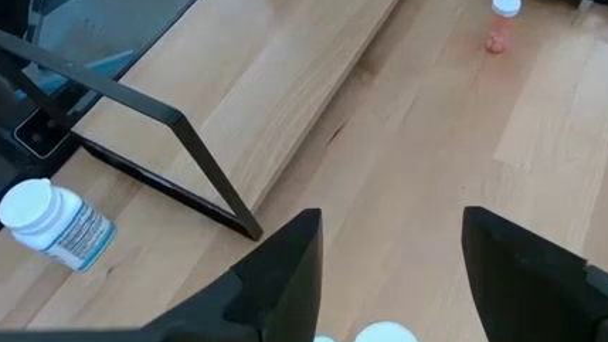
Sweeping right in the camera image, does the gripper travel toward or away from the wide white cap at pixel (23,206)?
Answer: away from
If the robot kept only the right half of the image, would the small bottle at pixel (58,226) still be visible?
Answer: no
